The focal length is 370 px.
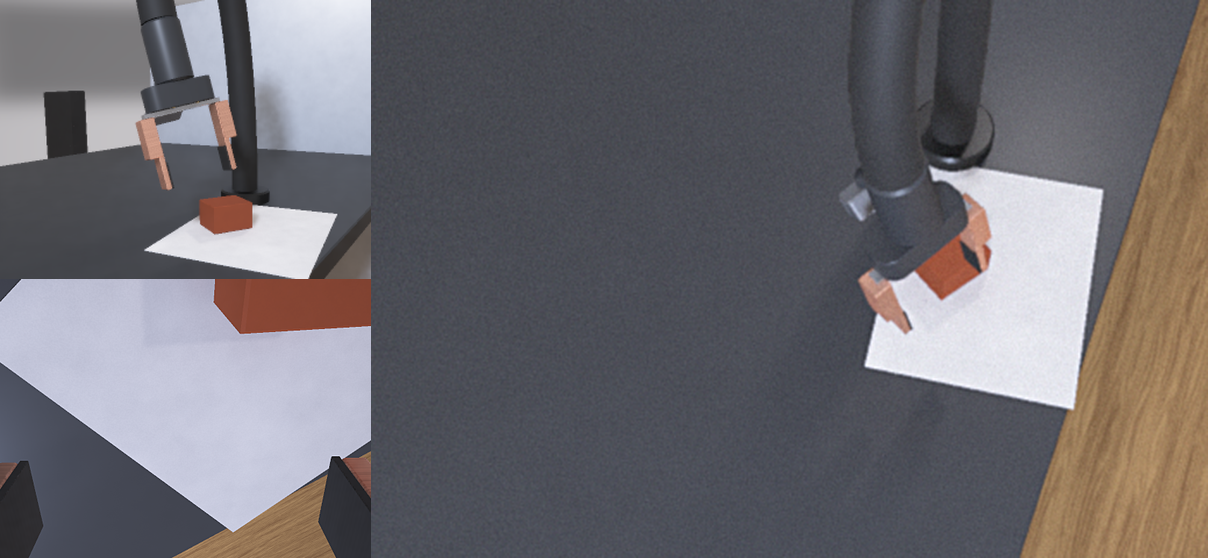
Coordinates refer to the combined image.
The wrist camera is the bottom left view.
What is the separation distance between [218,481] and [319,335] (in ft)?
0.337

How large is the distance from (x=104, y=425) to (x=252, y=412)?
0.081 m

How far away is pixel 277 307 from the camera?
0.131m

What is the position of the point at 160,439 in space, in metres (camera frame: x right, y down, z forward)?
(-0.014, 0.012, 0.203)

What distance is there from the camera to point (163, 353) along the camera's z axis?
0.573 feet

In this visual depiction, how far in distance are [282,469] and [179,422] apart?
0.267 ft

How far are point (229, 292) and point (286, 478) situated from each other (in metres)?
0.141

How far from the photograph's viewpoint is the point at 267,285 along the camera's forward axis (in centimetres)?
12.6

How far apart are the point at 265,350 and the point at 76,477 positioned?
0.123 m

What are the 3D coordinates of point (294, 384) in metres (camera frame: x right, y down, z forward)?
(0.059, -0.018, 0.201)

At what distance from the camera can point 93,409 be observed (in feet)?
0.603

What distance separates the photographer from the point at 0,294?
0.147m

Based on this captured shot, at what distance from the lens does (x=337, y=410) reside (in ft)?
0.713

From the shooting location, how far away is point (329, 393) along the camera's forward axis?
209mm

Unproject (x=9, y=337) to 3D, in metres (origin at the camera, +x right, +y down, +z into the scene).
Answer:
(-0.074, -0.034, 0.156)

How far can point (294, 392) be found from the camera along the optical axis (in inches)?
8.01

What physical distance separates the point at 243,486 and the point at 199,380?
0.086 meters

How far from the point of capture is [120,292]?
15.5 cm
